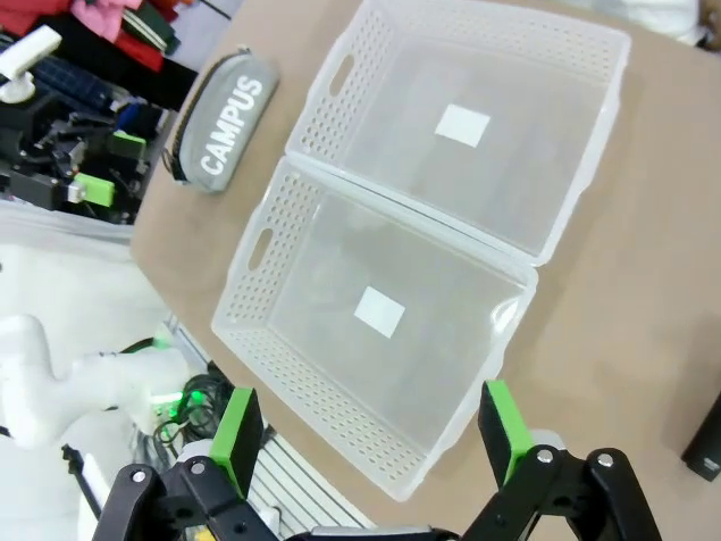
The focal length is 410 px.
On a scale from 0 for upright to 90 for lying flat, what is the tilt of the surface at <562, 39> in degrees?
Around 5°.
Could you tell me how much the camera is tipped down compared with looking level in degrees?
Around 57°.
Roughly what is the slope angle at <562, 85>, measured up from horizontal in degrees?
Around 1°.
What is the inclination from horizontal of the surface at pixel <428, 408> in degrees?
Around 1°.
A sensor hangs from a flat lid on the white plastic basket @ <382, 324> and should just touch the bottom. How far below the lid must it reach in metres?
Around 0.07 m.
